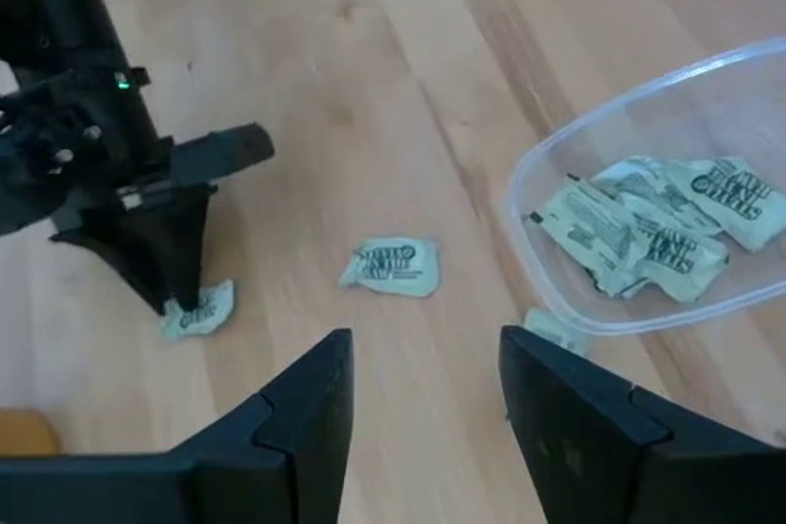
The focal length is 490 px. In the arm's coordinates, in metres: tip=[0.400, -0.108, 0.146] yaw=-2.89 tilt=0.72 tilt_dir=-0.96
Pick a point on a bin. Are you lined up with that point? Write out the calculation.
Bin: pixel (782, 260)
Where the gripper would land, going straight down: (490, 385)
Gap right in the image ≈ 0.135 m
Gap up in the image ≈ 0.051 m
Image right, in the arm's axes = (cos(yaw), sin(yaw)) = (cos(-2.89), sin(-2.89)) = (-0.969, -0.249)
Image up, in the arm's axes = (-sin(yaw), cos(yaw)) = (0.249, -0.969)
Move = gap right × image right + gap up × image up = 0.135 × (-0.969, -0.249) + 0.051 × (0.249, -0.969) = (-0.118, -0.083) m
Target = tip + move = (0.400, -0.108) + (-0.118, -0.083) = (0.282, -0.191) m
Distance to move = √((-0.118)² + (-0.083)²) = 0.144 m
Lined up (within 0.02 m)? 0.144 ≥ 0.02, so no
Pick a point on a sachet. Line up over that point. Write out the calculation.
Sachet: pixel (196, 313)
Where the gripper would land, going straight down: (490, 385)
Gap right in the image ≈ -0.182 m
Gap up in the image ≈ 0.050 m
Image right, in the arm's axes = (cos(yaw), sin(yaw)) = (cos(-2.89), sin(-2.89)) = (-0.969, -0.249)
Image up, in the arm's axes = (-sin(yaw), cos(yaw)) = (0.249, -0.969)
Move = gap right × image right + gap up × image up = -0.182 × (-0.969, -0.249) + 0.050 × (0.249, -0.969) = (0.189, -0.003) m
Target = tip + move = (0.400, -0.108) + (0.189, -0.003) = (0.589, -0.111) m
Distance to move = √(0.189² + (-0.003)²) = 0.189 m
Already lined up (within 0.02 m)? 0.189 ≥ 0.02, so no
